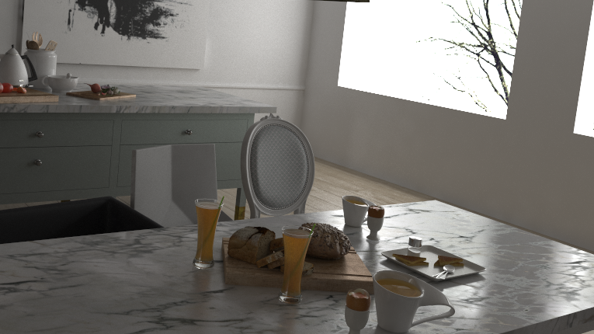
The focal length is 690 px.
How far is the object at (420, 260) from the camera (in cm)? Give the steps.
Endpoints: (395, 258), (463, 261)
Physical span ≈ 18.7 cm
Apparent span = sqrt((463 - 395)^2 + (261 - 258)^2) = 68 px
Depth = focal length * physical span / apparent span = 690 * 18.7 / 68 = 189.8 cm
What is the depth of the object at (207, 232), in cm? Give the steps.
Endpoints: (209, 198), (207, 268)
Physical span ≈ 17.2 cm
Apparent span = sqrt((209 - 207)^2 + (268 - 198)^2) = 70 px
Depth = focal length * physical span / apparent span = 690 * 17.2 / 70 = 169.5 cm
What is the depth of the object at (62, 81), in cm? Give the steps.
Endpoints: (42, 84), (78, 80)
Physical span ≈ 19.2 cm
Apparent span = sqrt((78 - 42)^2 + (84 - 80)^2) = 36 px
Depth = focal length * physical span / apparent span = 690 * 19.2 / 36 = 368.0 cm
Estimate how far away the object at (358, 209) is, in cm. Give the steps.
Endpoints: (342, 205), (374, 205)
Physical span ≈ 10.6 cm
Apparent span = 374 - 342 = 32 px
Depth = focal length * physical span / apparent span = 690 * 10.6 / 32 = 228.6 cm
